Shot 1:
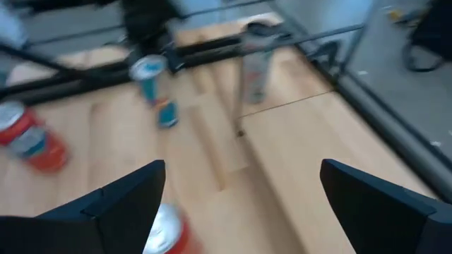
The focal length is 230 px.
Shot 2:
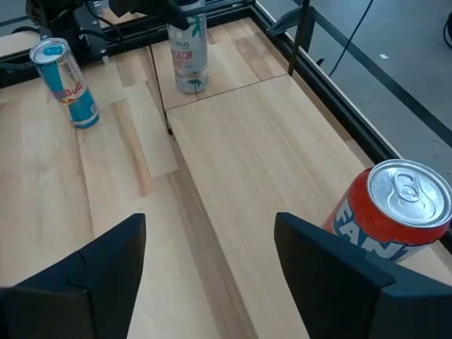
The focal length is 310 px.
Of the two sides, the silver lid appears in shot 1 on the left.
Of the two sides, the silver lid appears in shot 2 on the right.
